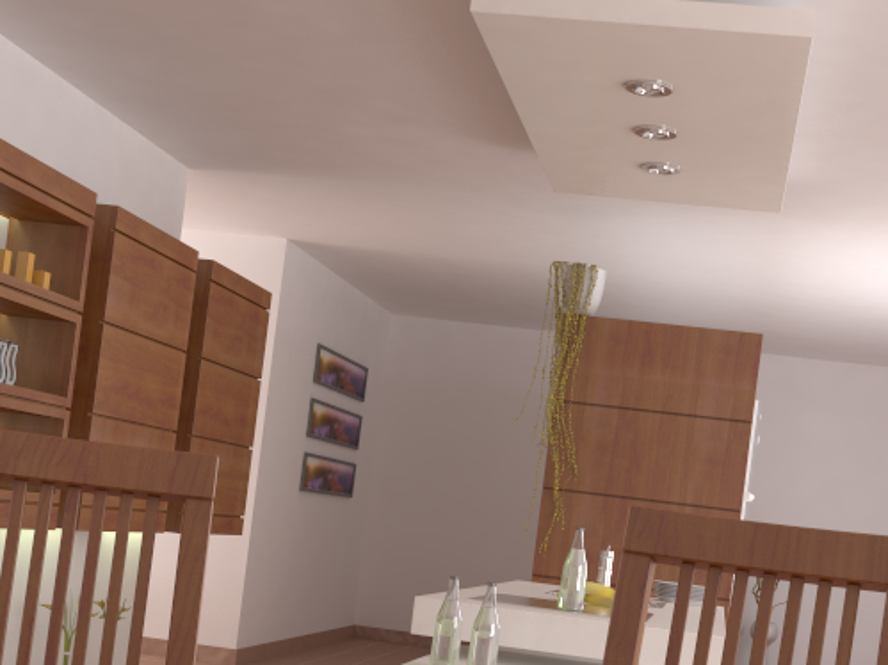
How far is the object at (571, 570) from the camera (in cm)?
435.7
